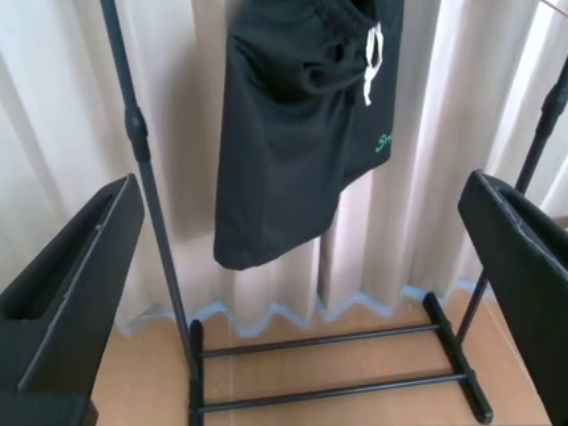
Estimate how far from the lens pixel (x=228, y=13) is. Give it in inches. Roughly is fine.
30
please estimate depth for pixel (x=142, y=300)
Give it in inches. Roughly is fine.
53
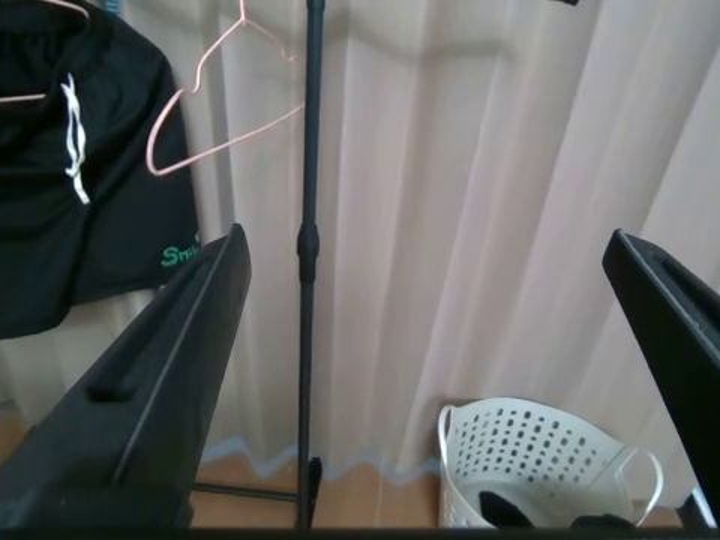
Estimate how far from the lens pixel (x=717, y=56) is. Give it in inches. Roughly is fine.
27
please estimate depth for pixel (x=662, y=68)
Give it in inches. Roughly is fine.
29
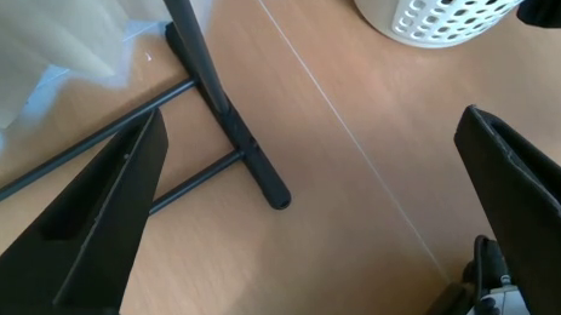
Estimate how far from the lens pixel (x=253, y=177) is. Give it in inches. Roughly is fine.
28
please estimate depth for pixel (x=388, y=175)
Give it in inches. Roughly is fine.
29
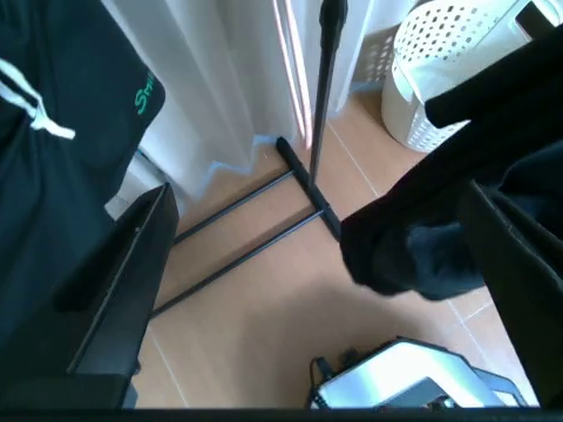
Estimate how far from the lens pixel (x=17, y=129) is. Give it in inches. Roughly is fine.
14
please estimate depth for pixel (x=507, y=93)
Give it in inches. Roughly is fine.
11
